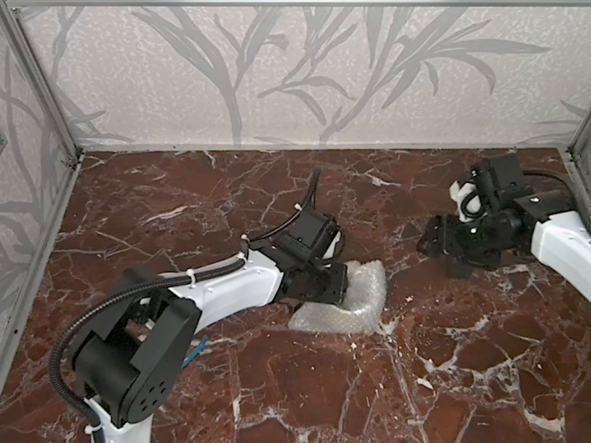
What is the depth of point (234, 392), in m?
0.878
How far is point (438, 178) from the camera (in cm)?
117.7
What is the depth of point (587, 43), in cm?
107.1
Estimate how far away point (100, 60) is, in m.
1.085
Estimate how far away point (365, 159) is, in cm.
121.8
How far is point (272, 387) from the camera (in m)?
0.883
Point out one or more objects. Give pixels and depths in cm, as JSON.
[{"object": "blue garden fork wooden handle", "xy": [202, 341], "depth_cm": 92.3}]
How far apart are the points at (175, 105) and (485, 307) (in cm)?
76.8
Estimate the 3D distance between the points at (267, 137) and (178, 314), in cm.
79.1
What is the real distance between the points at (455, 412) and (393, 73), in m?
0.670
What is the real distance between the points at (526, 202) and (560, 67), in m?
0.605
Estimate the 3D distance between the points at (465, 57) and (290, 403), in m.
0.753
